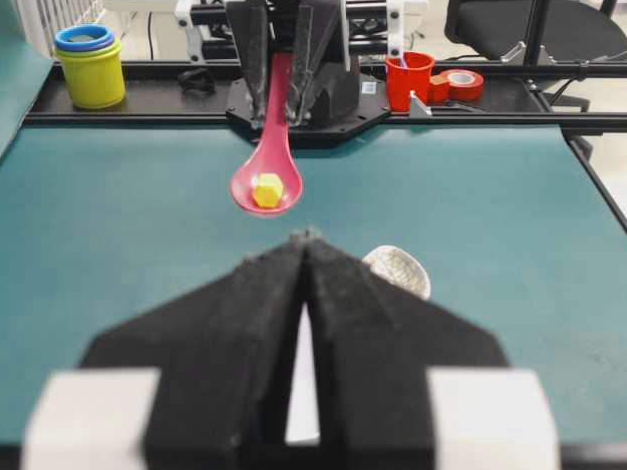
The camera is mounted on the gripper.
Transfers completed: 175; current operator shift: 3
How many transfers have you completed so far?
175 transfers
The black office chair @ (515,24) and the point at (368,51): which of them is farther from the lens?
the black office chair @ (515,24)
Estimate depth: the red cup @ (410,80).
~0.837m
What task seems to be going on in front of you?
A robot arm across the table seems to be holding out a pink spoon with a small yellow object in it.
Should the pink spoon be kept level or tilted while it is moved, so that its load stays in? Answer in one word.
Level
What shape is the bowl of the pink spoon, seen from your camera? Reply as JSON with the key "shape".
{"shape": "round"}
